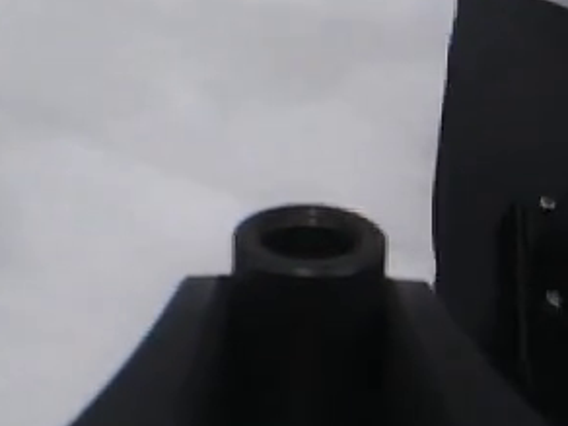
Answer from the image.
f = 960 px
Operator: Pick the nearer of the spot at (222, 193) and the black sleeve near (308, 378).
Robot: black sleeve near (308, 378)
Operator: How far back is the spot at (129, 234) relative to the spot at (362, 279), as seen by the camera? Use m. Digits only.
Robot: 0.332
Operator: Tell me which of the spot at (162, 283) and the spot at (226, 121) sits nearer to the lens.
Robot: spot at (162, 283)
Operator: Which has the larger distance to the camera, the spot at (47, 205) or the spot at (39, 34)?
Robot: spot at (39, 34)
